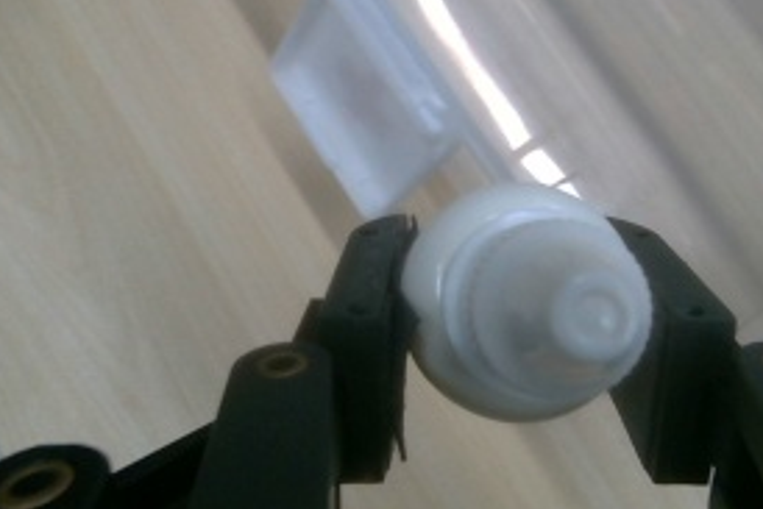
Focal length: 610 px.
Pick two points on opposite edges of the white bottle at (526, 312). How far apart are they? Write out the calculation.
True span ≈ 3.1 cm
Edges: (453, 208), (587, 399)
Span in the image = √((587 - 453)² + (399 - 208)²) = 233 px
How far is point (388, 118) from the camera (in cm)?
19.6
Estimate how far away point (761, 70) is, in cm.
27.8
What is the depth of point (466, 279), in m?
0.078
